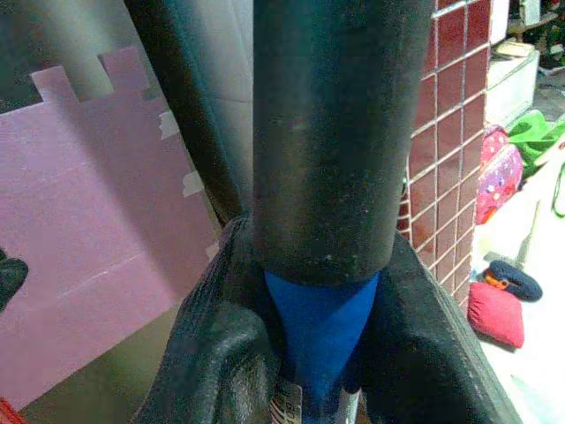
Question: depth check: pixel (445,58) vs pixel (97,306), which is farther
Answer: pixel (97,306)

Question: From where this photo was taken, how far away is pixel (270,345)?
Answer: 0.059 m

Question: Give the depth of pixel (506,187) relative to the camera.
Answer: 0.717 m

